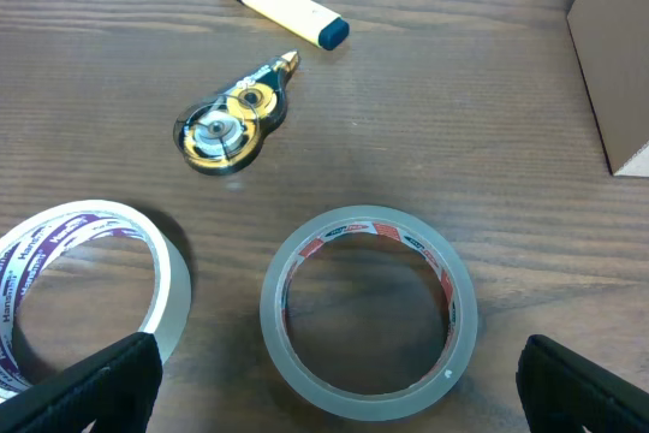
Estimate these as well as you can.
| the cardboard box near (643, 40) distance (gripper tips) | 21 cm. |
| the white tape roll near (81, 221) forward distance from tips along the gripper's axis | 10 cm. |
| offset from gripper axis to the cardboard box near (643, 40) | 15 cm to the right, 7 cm up. |
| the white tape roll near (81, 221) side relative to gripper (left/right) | Left. |
